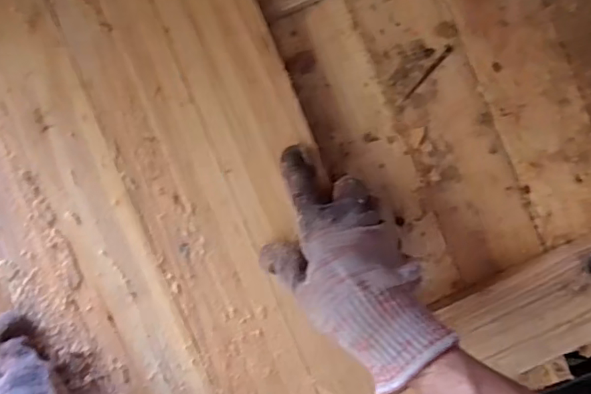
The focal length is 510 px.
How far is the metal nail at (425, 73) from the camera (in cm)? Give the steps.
Edges: (452, 45), (401, 100)
Physical size ≈ 6.1 cm
Size in pixels = √((452 − 401)² + (100 − 45)²) = 75 px
Distance = focal length × physical size ÷ size in pixels = 510 × 6.1 ÷ 75 = 41.5 cm
